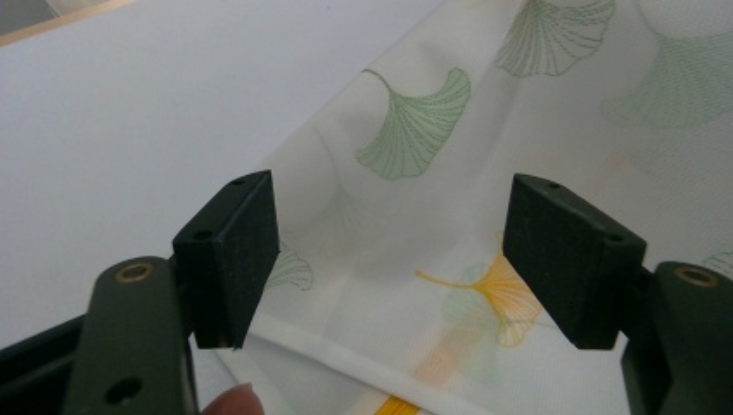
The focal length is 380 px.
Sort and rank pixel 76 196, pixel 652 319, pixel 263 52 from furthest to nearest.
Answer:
pixel 263 52 → pixel 76 196 → pixel 652 319

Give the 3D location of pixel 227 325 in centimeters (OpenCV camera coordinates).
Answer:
(-2.8, 2.4, 7.5)

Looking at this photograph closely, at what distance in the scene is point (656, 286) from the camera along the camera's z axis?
0.232 ft

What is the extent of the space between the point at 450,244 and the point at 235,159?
14.5 cm

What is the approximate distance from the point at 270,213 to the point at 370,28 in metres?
0.278

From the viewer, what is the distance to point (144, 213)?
220 mm

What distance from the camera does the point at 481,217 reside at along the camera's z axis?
20.4 centimetres

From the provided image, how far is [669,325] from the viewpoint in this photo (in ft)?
0.203

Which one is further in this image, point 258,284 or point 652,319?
point 258,284

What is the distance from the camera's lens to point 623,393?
0.542 feet

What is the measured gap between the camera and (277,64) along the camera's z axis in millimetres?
302

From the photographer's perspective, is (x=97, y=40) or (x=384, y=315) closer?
(x=384, y=315)

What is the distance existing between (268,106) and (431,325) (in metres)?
0.190

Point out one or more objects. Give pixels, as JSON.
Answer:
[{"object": "cloth", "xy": [450, 173]}]

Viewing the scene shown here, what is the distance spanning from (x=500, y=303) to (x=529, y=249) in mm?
98

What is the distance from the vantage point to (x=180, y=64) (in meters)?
0.302

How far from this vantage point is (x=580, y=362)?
173 mm

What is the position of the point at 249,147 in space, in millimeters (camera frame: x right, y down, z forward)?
(-78, -40, 249)
